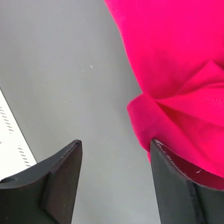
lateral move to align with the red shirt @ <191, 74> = Right: 6.0 centimeters.
